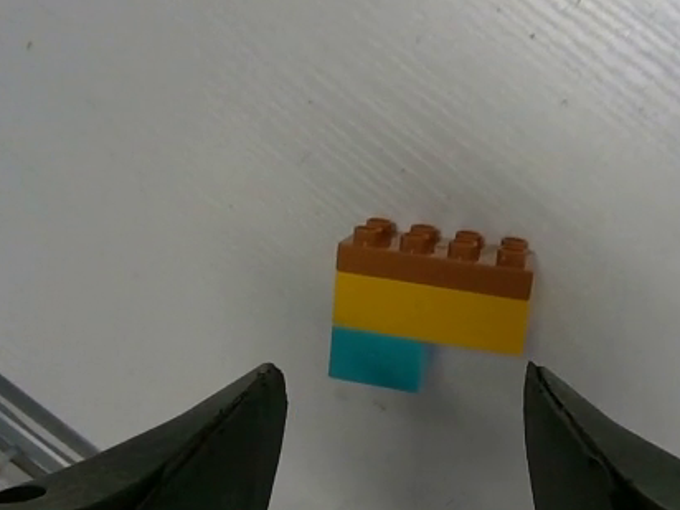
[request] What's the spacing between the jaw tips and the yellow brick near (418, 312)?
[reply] About 0.064 m from the yellow brick near (418, 312).
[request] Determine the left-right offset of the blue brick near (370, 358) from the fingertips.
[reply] 0.015 m to the left, approximately.
